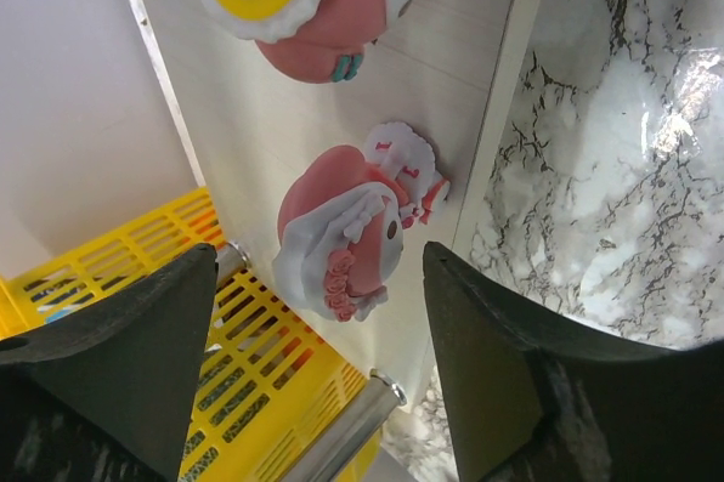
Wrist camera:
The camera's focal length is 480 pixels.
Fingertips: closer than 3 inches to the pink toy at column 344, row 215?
yep
